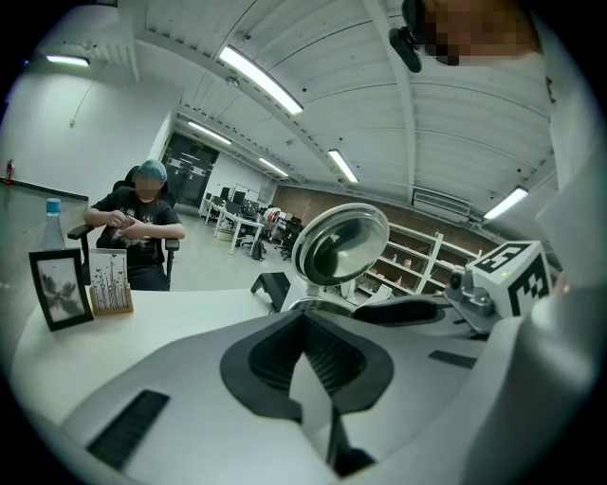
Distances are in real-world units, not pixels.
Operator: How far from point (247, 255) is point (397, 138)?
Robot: 3.70 meters
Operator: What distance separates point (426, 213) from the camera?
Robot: 3.17 meters
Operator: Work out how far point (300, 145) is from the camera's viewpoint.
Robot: 3.14 meters
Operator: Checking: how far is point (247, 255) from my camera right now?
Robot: 3.18 meters
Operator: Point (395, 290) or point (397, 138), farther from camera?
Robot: Point (395, 290)
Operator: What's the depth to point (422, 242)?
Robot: 3.16 meters
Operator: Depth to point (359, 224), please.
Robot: 0.15 meters
